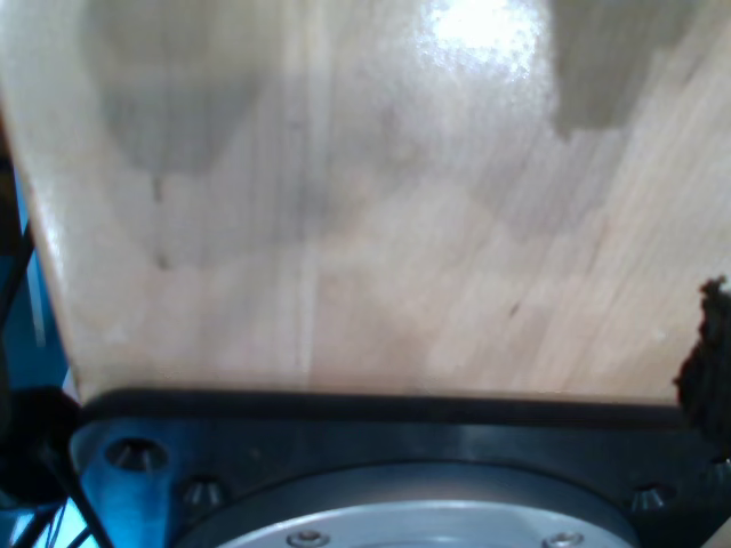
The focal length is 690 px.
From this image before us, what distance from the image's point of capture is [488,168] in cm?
10.3

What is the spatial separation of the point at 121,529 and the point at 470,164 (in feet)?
0.38

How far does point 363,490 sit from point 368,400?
0.056ft

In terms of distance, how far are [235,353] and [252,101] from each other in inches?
2.04

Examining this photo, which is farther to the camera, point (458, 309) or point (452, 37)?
point (458, 309)

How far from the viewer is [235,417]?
134 millimetres

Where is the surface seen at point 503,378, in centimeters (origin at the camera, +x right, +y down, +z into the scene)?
(2.8, 2.0, 13.7)

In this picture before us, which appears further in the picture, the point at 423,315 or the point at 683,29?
the point at 423,315

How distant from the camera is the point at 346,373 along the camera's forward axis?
13.4 cm

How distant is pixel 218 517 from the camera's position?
0.465ft

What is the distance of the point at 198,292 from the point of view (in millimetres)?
117

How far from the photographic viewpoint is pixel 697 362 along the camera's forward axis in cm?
13.2

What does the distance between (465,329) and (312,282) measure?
3.0cm

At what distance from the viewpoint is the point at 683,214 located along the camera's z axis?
110 mm

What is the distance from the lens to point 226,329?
12.4 cm

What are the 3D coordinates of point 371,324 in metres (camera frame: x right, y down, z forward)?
(0.002, 0.008, 0.125)

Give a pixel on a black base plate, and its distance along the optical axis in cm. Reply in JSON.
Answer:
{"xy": [377, 428], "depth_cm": 13.8}
